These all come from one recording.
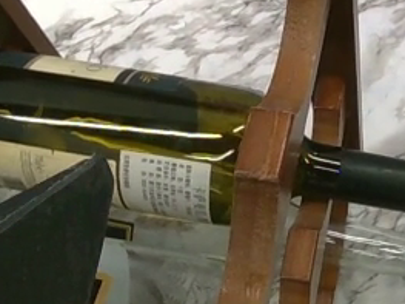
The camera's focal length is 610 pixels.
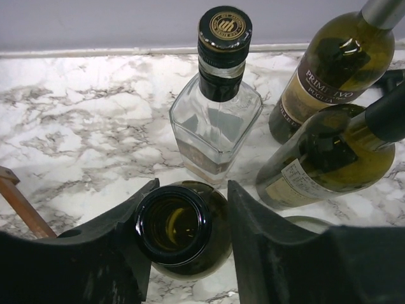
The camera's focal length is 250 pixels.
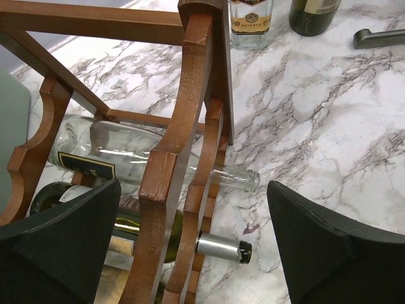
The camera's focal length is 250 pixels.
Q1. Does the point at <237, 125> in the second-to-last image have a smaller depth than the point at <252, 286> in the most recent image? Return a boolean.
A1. True

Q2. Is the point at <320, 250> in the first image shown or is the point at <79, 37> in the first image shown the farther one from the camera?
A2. point at <79, 37> in the first image shown

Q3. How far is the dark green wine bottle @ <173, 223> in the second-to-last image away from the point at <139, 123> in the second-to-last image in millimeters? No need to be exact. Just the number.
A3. 331

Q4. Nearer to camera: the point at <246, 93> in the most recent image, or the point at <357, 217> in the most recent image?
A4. point at <357, 217> in the most recent image

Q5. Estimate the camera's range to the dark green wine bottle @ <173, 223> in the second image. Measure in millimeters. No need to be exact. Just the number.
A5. 106

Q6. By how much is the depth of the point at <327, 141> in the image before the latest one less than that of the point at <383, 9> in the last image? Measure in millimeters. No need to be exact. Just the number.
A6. 245

